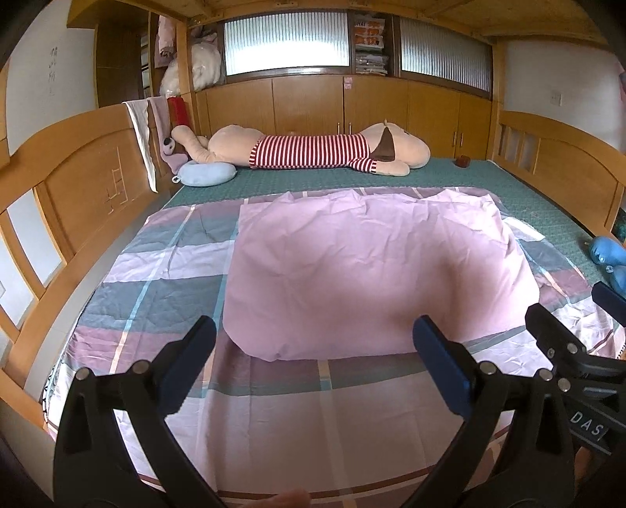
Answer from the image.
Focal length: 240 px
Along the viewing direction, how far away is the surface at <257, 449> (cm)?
21.8 centimeters
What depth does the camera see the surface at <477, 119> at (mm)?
1153 millimeters
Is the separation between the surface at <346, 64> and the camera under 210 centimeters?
Yes
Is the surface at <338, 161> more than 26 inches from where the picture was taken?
Yes
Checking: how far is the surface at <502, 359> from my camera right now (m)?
0.280 meters
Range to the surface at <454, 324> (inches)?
10.8 inches
